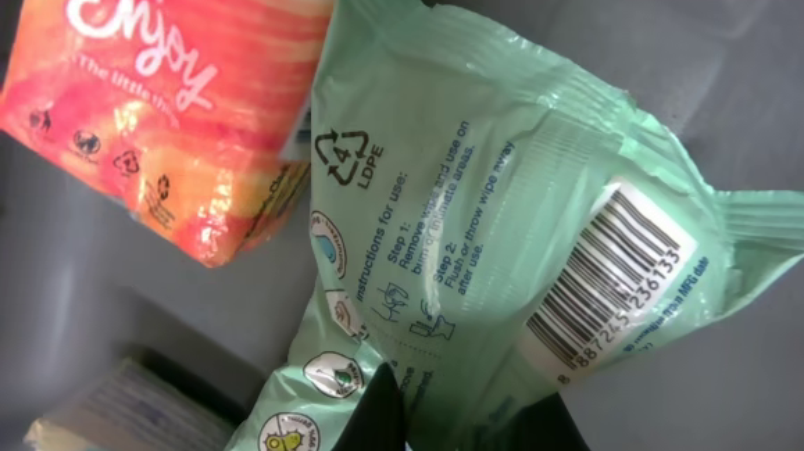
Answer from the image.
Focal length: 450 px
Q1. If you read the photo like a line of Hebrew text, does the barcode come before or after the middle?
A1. Before.

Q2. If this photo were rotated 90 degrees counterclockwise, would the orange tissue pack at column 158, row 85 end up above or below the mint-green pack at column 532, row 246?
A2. Below.

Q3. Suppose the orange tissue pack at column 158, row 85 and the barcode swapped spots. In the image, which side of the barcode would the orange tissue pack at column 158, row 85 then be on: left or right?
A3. Right.

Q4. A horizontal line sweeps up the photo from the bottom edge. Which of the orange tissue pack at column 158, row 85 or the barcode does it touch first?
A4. The barcode.

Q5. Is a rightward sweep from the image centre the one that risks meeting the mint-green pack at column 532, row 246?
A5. Yes.

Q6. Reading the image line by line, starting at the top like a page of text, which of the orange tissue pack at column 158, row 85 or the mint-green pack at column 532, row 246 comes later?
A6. The mint-green pack.

